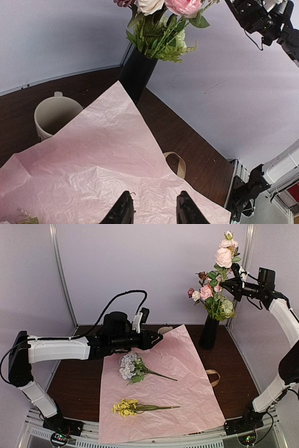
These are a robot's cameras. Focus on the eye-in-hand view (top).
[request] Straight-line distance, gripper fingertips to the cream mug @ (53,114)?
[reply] approx. 0.259 m
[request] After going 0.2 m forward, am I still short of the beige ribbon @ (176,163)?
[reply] yes
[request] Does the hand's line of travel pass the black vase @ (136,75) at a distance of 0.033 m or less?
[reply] no
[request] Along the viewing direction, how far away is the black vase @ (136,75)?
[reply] approx. 0.406 m
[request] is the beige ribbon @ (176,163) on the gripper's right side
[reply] yes
